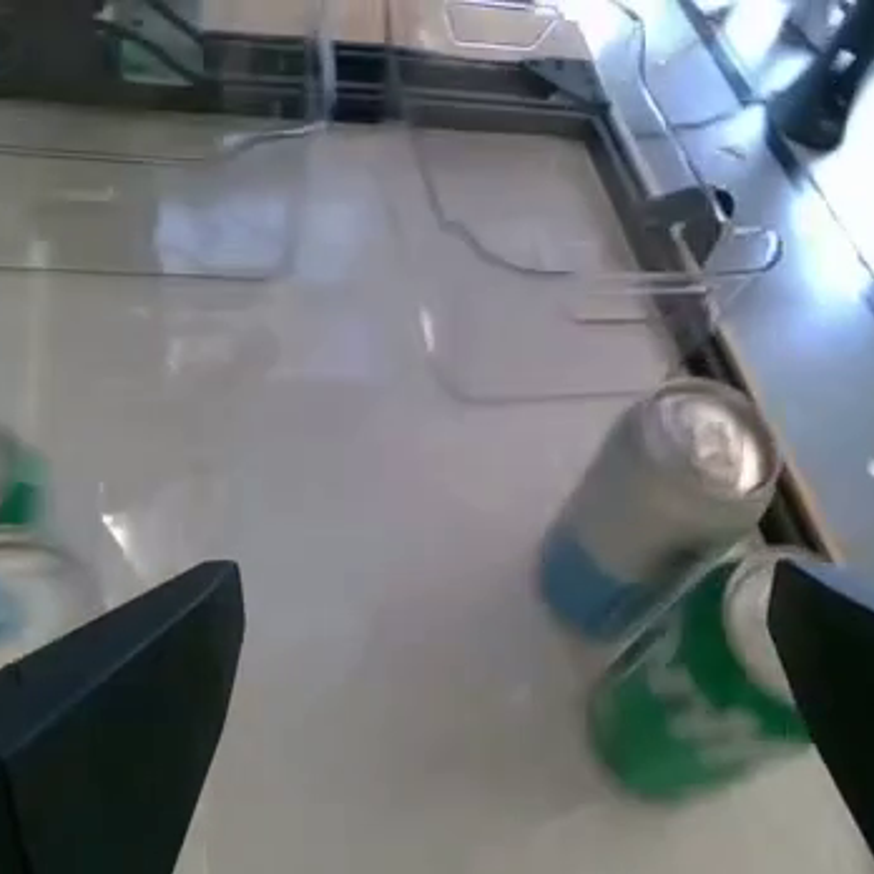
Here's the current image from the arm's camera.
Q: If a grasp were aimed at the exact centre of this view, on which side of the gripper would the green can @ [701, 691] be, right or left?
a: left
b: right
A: b
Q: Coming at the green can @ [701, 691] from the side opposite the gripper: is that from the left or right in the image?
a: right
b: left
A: a
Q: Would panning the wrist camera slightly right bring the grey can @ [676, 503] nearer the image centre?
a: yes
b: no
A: a
